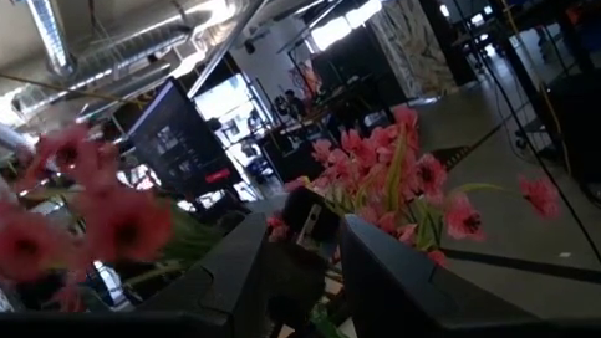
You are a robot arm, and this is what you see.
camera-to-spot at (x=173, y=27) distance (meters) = 4.85
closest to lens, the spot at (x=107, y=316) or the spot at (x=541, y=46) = spot at (x=107, y=316)
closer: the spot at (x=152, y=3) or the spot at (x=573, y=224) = spot at (x=573, y=224)
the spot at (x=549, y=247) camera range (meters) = 2.04
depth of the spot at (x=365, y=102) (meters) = 5.15
